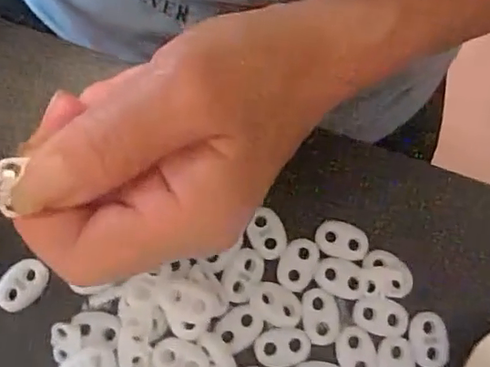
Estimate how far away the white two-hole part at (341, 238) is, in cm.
23.8
